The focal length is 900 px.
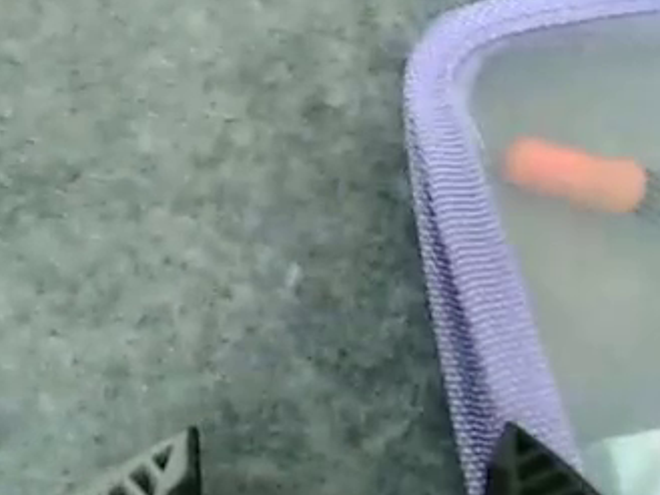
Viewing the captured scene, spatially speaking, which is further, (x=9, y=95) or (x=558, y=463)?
(x=9, y=95)

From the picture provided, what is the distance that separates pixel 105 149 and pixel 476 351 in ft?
0.240

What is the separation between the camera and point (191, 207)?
161 mm

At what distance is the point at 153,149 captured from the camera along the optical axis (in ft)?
0.531

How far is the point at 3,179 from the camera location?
0.152m

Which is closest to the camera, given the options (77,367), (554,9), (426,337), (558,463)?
(558,463)

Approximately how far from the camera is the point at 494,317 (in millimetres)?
150

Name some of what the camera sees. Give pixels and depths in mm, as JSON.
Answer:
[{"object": "pouch", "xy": [658, 249], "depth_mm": 186}]

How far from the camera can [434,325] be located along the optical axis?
167 millimetres

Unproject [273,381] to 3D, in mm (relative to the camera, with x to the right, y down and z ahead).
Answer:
(-10, 23, 155)

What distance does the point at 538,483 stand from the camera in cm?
11.8

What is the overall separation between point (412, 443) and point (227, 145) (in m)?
0.063

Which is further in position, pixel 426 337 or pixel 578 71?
pixel 578 71

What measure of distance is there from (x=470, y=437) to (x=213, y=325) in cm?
4.8

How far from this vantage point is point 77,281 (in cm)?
15.1

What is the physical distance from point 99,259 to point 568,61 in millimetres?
105

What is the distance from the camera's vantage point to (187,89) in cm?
16.7

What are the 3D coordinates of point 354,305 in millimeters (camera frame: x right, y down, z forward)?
(4, 11, 164)
